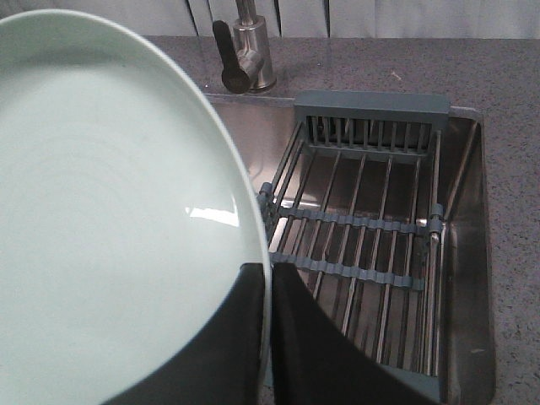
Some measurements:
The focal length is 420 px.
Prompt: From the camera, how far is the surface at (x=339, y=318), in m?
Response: 0.427

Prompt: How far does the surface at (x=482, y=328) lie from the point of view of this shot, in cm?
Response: 32.6

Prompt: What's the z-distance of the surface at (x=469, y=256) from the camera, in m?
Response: 0.389

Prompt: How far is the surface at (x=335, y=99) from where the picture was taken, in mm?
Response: 544

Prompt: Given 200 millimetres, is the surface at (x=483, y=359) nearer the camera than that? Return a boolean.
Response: False

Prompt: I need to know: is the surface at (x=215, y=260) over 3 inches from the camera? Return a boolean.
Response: True

